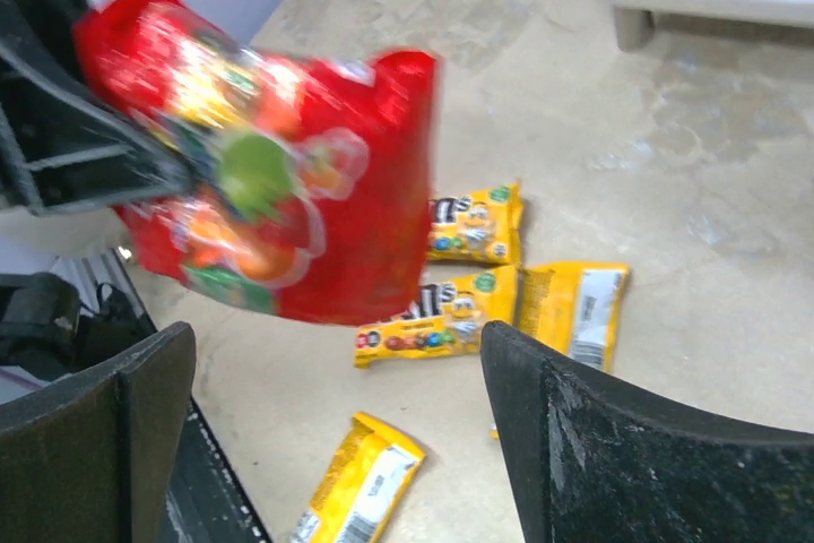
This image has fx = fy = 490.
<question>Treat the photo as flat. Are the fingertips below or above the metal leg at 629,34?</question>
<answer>below</answer>
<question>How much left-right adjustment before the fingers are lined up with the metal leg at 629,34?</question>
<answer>21.2 cm right</answer>
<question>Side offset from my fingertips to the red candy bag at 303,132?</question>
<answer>1.4 cm left</answer>
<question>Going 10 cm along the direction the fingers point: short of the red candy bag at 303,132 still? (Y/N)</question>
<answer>N</answer>
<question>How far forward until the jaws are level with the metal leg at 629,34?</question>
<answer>around 28.3 cm</answer>
